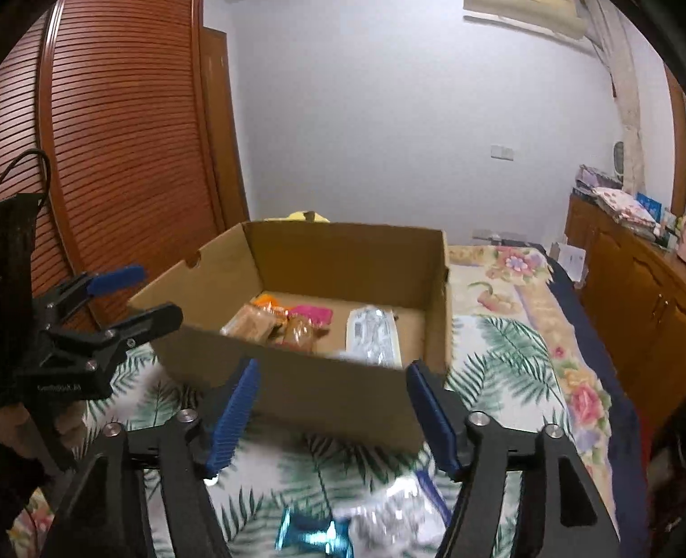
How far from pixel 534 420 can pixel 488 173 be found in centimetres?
184.8

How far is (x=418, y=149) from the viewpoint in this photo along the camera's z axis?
1.69 m

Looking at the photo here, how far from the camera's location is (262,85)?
167.5cm

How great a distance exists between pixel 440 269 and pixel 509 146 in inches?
71.41

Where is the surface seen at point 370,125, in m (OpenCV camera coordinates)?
(0.198, -1.052, 1.688)

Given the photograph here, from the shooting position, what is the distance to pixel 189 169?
36.75 inches

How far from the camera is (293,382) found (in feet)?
0.61

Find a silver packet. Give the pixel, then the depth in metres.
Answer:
(385, 523), 0.142 metres

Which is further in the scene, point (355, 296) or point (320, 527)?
point (355, 296)

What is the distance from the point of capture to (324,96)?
1.65 metres

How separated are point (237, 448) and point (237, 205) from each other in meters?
2.10

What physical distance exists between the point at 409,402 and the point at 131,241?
947 mm

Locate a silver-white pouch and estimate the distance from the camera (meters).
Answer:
(374, 334), 0.329 meters

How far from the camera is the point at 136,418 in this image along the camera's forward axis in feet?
0.75

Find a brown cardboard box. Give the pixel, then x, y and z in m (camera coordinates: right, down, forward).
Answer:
(340, 388), at (-0.001, 0.073, 0.175)

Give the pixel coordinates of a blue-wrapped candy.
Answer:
(315, 536)

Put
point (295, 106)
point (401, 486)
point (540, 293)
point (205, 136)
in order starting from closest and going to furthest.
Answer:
point (401, 486)
point (540, 293)
point (205, 136)
point (295, 106)

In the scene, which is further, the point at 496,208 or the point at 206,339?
the point at 496,208

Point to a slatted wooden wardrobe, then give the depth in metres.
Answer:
[115,149], 0.582 metres

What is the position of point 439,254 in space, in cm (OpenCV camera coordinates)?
(11.9, -3.0, 32.6)

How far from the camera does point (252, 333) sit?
317 millimetres

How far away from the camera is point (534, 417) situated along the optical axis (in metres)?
0.21
